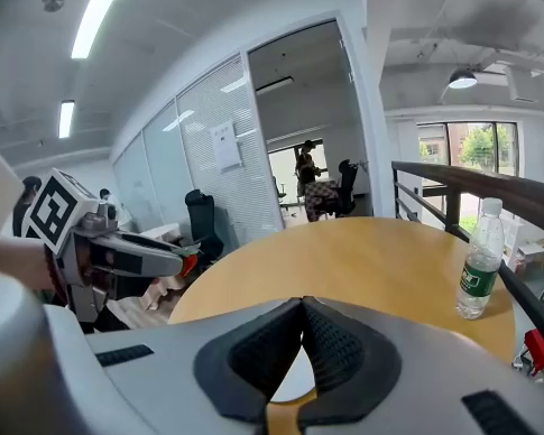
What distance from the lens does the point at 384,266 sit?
1.347 feet

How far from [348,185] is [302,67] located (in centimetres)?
295.3

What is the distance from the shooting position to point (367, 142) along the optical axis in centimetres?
108.8

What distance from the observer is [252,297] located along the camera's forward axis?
464 mm

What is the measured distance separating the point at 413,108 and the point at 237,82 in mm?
3717

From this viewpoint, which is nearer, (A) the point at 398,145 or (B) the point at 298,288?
(B) the point at 298,288

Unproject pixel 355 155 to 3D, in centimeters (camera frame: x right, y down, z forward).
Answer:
(196.8, -152.6, 361.7)

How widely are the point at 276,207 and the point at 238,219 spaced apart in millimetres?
500

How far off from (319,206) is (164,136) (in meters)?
2.516

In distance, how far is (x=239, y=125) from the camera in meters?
1.549

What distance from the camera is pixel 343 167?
2071 mm

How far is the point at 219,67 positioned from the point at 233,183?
1.279 m

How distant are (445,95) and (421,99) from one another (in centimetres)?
61.8

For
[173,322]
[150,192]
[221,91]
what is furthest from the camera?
[150,192]

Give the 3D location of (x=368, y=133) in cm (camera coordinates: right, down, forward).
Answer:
(70.5, -63.8, 105.6)

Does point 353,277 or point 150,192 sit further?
point 150,192

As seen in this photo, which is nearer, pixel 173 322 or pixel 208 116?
pixel 173 322

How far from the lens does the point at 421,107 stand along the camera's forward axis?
2.417m

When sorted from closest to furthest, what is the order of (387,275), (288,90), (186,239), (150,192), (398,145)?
(387,275)
(186,239)
(150,192)
(398,145)
(288,90)

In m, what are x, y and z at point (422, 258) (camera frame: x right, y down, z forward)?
(0.435, 0.127, 0.372)

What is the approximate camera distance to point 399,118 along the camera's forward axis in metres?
2.826

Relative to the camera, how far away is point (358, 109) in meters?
1.101

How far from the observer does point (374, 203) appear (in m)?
1.202
